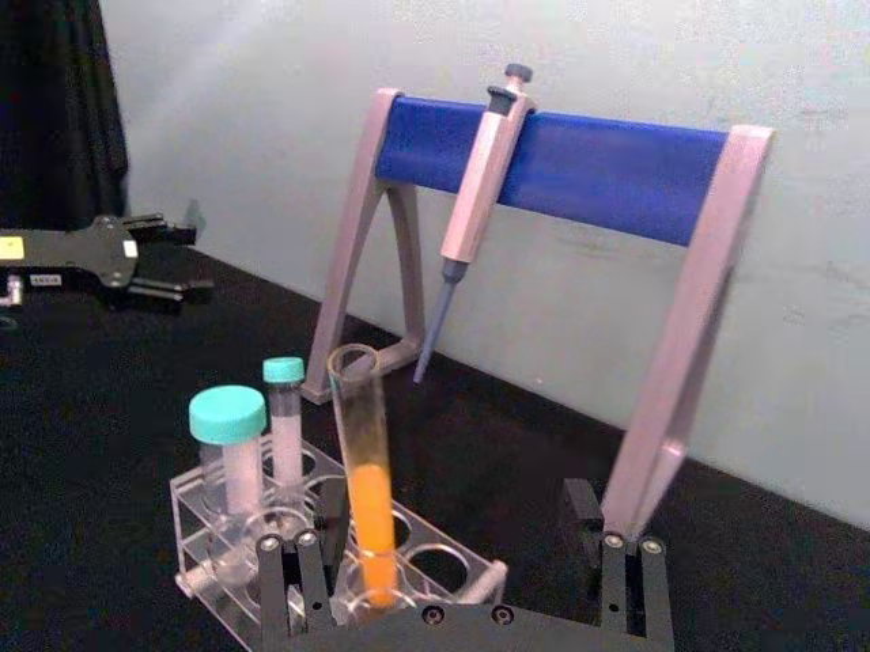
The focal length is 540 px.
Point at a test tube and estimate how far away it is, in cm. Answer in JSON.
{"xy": [282, 372], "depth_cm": 29.1}
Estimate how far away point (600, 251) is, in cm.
47.5
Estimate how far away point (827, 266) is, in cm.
37.9
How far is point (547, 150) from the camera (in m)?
0.362
